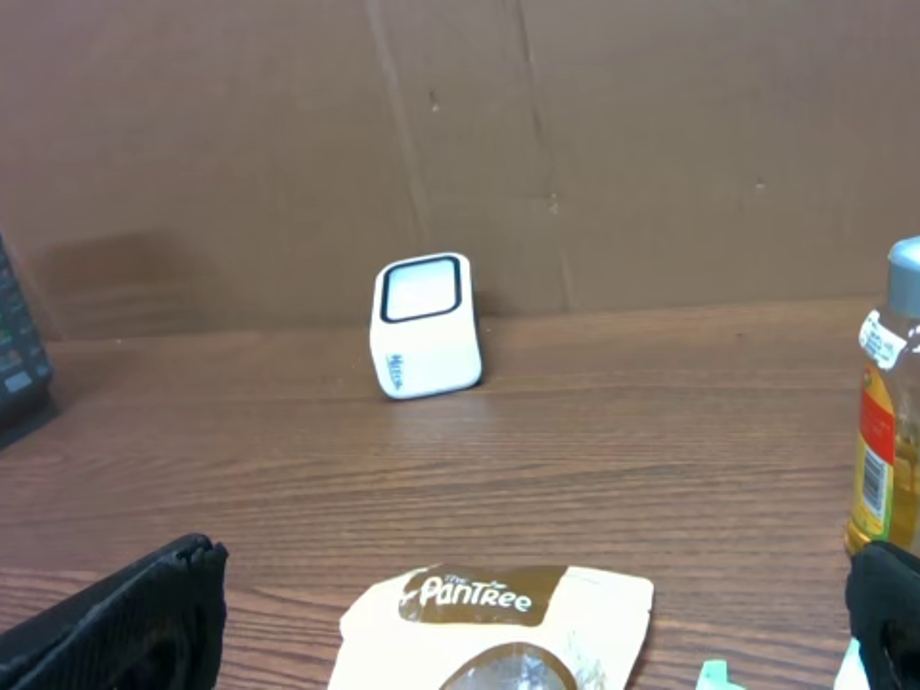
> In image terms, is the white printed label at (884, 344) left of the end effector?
no
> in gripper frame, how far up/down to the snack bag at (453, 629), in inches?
6.1 down
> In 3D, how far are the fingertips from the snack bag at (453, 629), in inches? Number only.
7.9
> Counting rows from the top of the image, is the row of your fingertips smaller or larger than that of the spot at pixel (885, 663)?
smaller
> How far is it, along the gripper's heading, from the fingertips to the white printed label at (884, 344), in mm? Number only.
156
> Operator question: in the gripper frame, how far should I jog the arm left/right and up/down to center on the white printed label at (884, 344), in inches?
5.2 right, 1.3 down
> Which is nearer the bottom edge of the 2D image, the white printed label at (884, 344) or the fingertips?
the fingertips
